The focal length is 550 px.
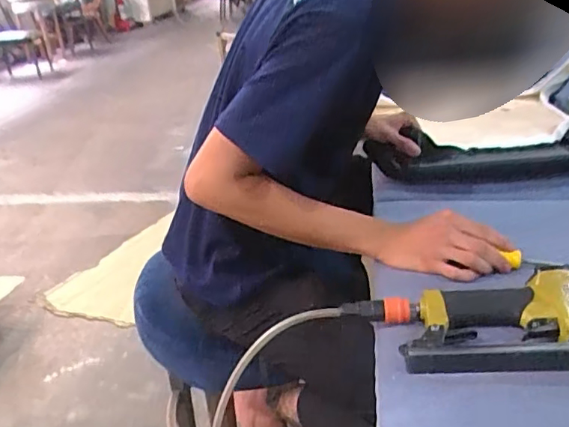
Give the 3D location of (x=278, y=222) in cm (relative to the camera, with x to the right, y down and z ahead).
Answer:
(-0.7, 1.2, 72.0)

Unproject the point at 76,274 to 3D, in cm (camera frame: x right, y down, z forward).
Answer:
(-92.9, 27.3, 247.4)

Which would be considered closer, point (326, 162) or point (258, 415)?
point (326, 162)

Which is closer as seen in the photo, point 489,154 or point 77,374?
point 489,154

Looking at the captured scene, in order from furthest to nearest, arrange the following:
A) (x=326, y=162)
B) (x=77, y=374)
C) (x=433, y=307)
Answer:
(x=77, y=374)
(x=326, y=162)
(x=433, y=307)

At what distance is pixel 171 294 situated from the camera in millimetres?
980

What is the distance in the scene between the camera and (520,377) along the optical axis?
525 mm

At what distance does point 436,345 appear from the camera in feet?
1.767

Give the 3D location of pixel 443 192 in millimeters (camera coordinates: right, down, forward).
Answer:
(276, -37, 944)

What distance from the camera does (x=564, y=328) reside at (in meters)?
0.542

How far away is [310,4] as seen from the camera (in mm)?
635

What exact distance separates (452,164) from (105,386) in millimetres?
1337

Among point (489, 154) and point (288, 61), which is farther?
point (489, 154)

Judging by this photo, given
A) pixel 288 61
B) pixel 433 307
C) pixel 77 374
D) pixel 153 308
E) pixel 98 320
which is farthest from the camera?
pixel 98 320

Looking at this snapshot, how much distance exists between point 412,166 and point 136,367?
1.227 m

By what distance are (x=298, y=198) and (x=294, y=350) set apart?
25.0 cm

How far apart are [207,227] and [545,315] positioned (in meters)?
0.515

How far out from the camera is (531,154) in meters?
0.954

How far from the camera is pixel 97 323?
80.25 inches

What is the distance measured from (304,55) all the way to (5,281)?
6.398 ft

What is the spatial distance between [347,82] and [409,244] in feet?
0.735

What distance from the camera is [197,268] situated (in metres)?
0.913

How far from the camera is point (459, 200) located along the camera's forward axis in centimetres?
93.3
